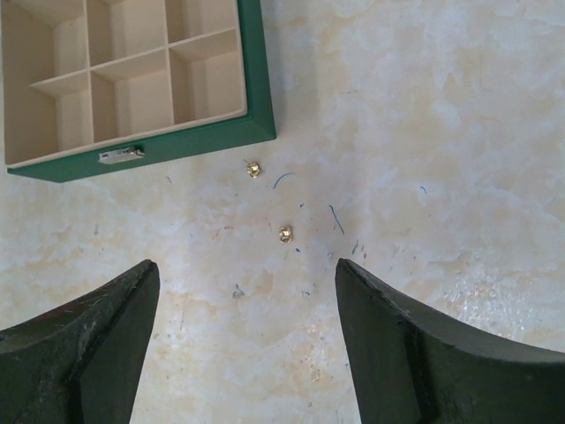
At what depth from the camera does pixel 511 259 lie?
26.7 cm

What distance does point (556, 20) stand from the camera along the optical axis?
0.27 meters

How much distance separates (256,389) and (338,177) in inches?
7.14

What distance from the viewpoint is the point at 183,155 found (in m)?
0.33

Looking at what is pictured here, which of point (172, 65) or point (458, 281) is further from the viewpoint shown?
point (172, 65)

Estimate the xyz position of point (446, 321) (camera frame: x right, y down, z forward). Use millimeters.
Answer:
(38, 25, 91)

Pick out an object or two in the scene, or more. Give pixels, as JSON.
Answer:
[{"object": "box", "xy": [146, 158]}]

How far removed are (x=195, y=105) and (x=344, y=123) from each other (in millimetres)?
130

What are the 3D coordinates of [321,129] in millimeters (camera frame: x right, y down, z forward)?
(31, -66, 308)

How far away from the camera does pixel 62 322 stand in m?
0.08

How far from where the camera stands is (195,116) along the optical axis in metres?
0.33

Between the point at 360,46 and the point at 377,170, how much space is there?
0.330ft

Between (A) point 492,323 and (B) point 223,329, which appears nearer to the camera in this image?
(A) point 492,323

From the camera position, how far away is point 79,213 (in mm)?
361

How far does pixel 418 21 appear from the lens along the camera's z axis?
11.63 inches

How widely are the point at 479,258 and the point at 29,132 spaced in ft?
1.28

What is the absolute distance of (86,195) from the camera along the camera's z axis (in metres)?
0.36

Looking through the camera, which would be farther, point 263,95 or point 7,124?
point 7,124
